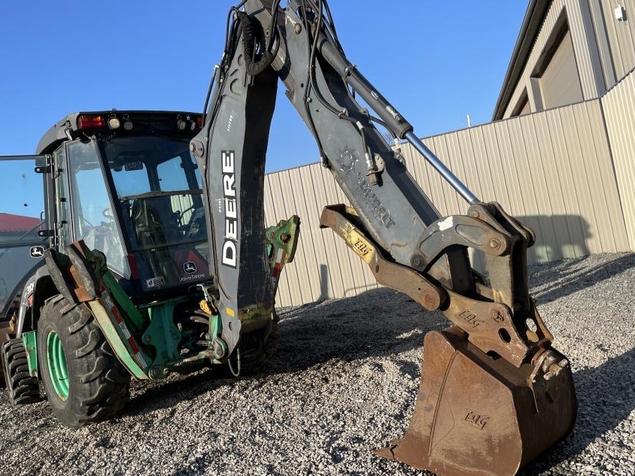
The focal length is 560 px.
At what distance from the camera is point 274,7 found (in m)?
3.54

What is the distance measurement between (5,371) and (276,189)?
702cm

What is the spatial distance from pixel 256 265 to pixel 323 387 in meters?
1.19

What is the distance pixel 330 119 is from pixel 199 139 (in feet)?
4.92

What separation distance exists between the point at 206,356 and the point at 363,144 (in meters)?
2.29

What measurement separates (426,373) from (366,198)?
3.17 ft

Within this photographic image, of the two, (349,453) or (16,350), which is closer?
(349,453)

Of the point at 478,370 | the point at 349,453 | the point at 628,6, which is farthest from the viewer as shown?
the point at 628,6

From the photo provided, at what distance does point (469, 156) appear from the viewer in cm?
1067

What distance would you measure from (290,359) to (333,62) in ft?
11.2

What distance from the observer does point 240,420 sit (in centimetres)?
409

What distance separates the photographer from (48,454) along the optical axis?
403 centimetres

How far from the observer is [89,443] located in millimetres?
4106

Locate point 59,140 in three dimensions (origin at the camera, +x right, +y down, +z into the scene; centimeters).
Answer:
(-232, -88, 496)

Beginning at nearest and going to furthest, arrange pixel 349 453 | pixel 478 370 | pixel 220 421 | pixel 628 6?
1. pixel 478 370
2. pixel 349 453
3. pixel 220 421
4. pixel 628 6

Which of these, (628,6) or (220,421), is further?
(628,6)

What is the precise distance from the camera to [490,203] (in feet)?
8.78

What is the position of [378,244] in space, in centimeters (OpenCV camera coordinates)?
(34, 4, 308)

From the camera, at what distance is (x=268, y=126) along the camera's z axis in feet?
13.3

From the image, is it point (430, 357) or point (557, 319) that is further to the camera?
point (557, 319)

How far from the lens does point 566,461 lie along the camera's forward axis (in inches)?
110

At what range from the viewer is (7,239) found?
246 inches

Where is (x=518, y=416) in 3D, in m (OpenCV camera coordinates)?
(0.89, 0.79, 2.50)
